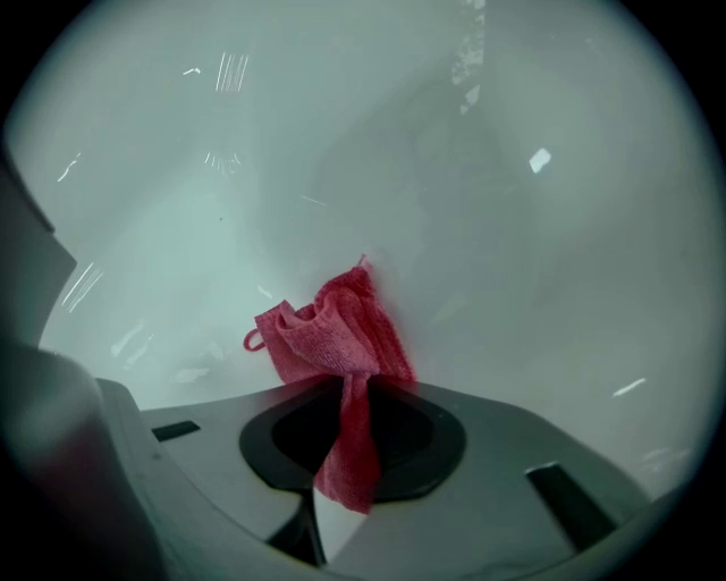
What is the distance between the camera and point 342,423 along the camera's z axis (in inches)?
3.64

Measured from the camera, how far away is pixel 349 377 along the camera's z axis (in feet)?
0.33

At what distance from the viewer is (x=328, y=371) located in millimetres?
103

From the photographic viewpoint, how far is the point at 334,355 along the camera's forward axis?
0.333 feet

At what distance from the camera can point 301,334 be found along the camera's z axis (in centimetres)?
10.2
